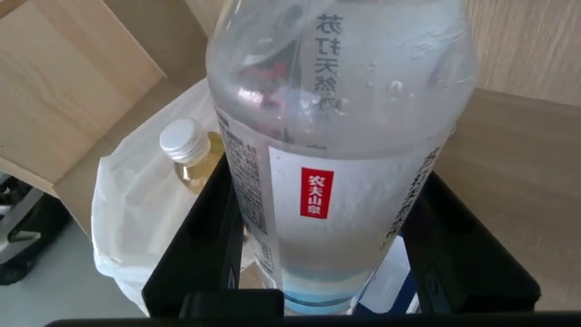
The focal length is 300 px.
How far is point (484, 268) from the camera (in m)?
0.07
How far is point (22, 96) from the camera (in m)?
0.53
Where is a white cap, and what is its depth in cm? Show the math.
Pixel: (184, 141)
Opposite edges: (169, 157), (201, 125)
Size in pixels = sqrt((201 - 169)^2 + (157 - 125)^2) = 45 px
Physical size ≈ 3.9 cm
Depth = focal length * physical size / size in pixels = 300 * 3.9 / 45 = 26.0 cm
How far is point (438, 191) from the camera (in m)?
0.09
